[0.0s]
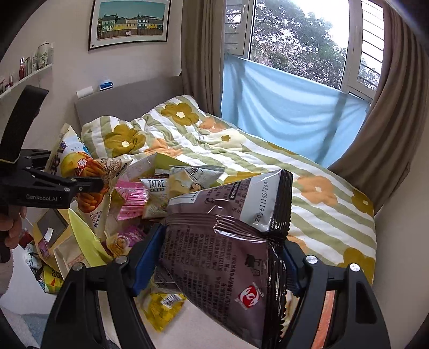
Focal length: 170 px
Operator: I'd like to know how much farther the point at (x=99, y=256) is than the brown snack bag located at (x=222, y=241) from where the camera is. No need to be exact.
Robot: The point at (x=99, y=256) is farther by 7 inches.
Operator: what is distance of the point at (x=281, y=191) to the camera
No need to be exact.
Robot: Its depth is about 4 inches.
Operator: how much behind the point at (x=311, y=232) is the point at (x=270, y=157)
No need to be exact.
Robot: Roughly 16 inches farther from the camera.
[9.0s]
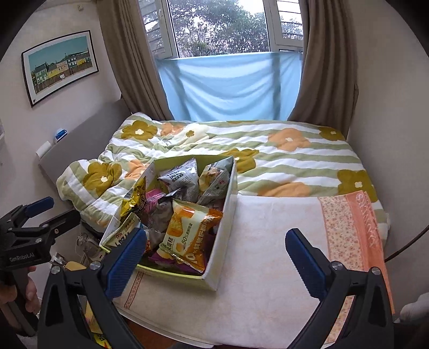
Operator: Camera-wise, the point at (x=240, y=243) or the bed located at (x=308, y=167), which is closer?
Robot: Closer: the point at (x=240, y=243)
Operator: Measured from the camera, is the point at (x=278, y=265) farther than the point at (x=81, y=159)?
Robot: no
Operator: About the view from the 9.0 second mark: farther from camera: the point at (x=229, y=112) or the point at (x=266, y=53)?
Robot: It would be the point at (x=229, y=112).
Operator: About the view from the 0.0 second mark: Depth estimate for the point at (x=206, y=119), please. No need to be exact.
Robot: Its depth is about 52 inches.
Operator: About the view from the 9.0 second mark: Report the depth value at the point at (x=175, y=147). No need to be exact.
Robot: Close to 44 inches.
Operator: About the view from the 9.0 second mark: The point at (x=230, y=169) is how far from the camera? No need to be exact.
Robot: Estimated at 15 inches.
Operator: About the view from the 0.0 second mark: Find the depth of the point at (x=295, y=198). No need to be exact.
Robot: About 31 inches.
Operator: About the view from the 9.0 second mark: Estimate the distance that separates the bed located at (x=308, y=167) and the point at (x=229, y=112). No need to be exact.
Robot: About 39 inches apart.
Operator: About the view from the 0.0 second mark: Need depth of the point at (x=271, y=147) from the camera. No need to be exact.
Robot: Maybe 44 inches.
